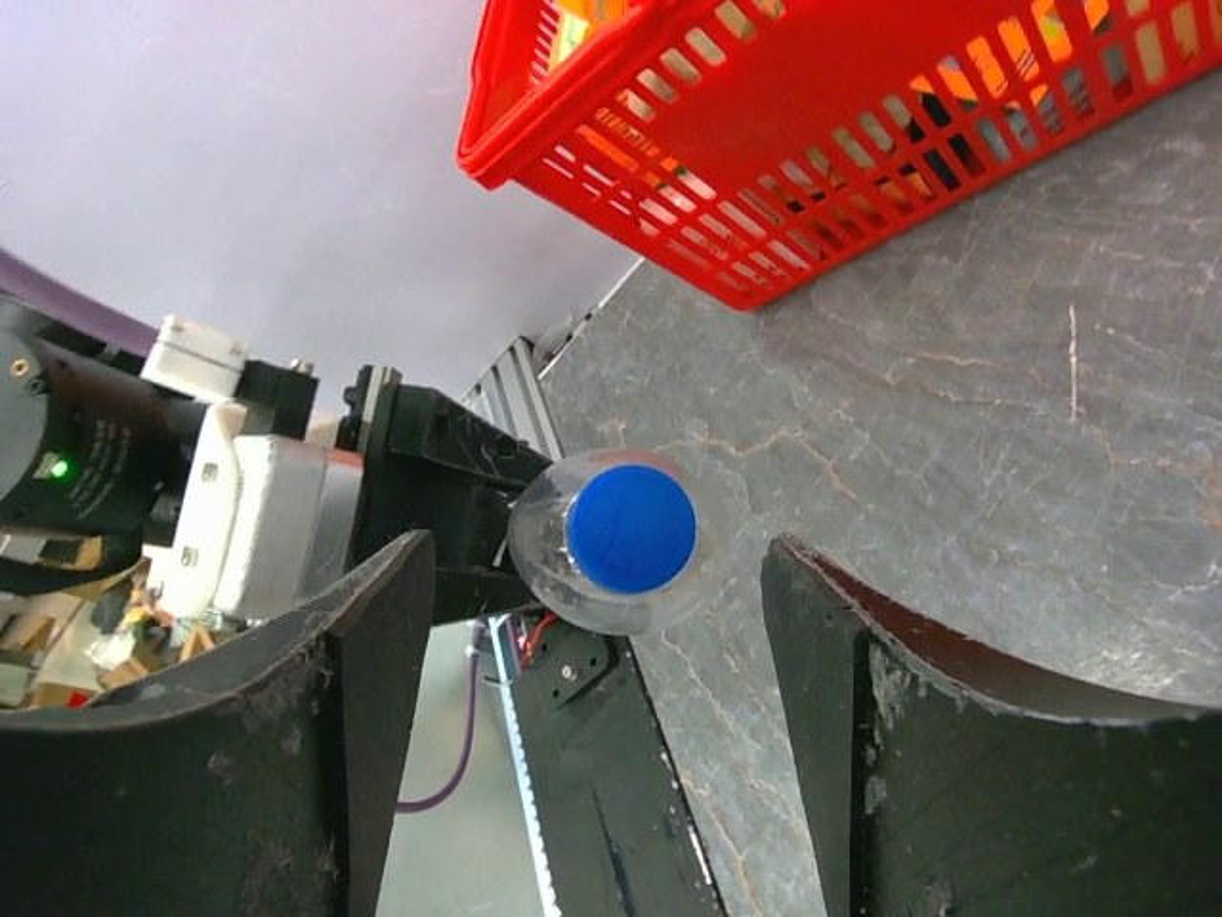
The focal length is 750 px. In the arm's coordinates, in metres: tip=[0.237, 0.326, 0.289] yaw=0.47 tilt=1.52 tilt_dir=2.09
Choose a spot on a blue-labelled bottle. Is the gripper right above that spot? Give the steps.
Blue-labelled bottle: at (617, 543)
Spot straight below the gripper: (1047, 770)
Gap right in the image ≈ -0.012 m
Gap up in the image ≈ 0.013 m
Image right, in the arm's axes = (cos(yaw), sin(yaw)) = (cos(0.47), sin(0.47)) = (0.892, 0.453)
Image up, in the arm's axes = (-sin(yaw), cos(yaw)) = (-0.453, 0.892)
Move = gap right * image right + gap up * image up = -0.012 * (0.892, 0.453) + 0.013 * (-0.453, 0.892) = (-0.017, 0.006) m
Target = tip + move = (0.237, 0.326) + (-0.017, 0.006) = (0.220, 0.332) m
Length of the move = sqrt((-0.017)^2 + 0.006^2) = 0.018 m
Lined up (within 0.02 m)? 0.018 < 0.02, so yes
